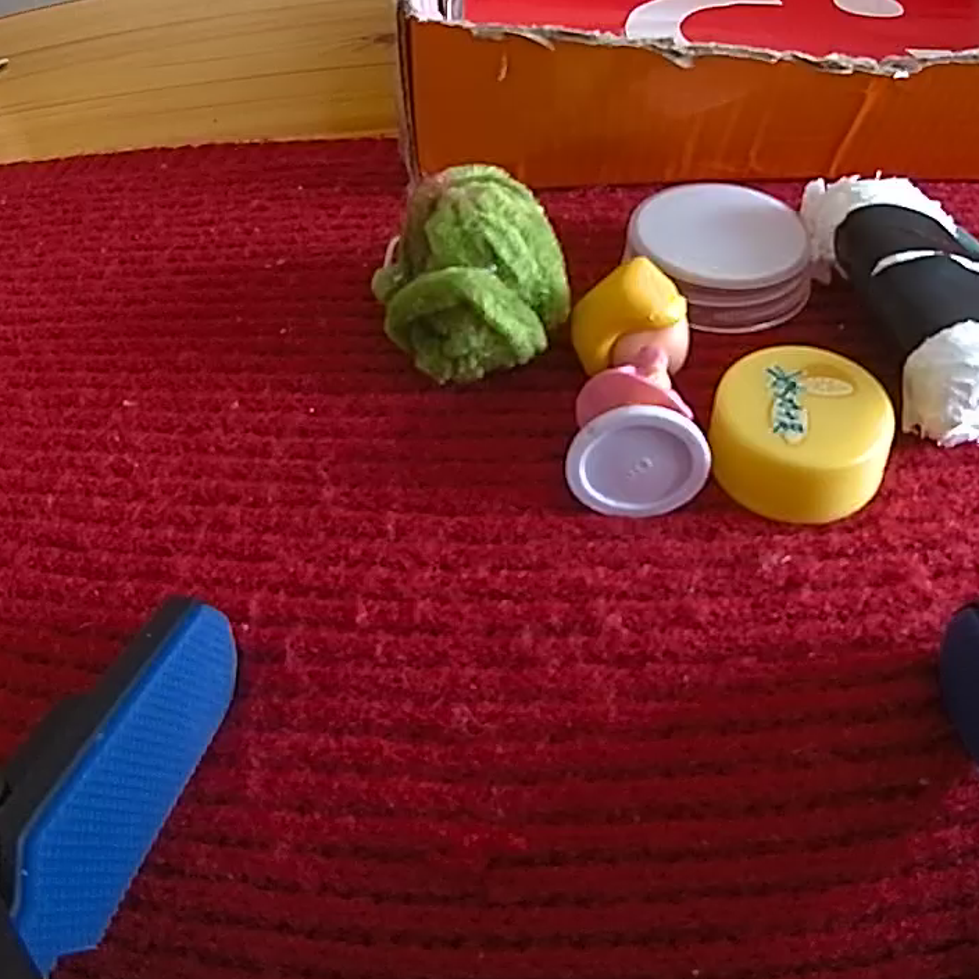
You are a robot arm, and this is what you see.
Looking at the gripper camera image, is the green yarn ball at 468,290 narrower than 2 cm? no
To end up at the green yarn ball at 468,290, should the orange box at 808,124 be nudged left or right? left
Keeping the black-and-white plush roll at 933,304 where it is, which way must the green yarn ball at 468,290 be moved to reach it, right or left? right
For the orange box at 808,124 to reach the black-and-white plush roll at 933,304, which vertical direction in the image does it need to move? down
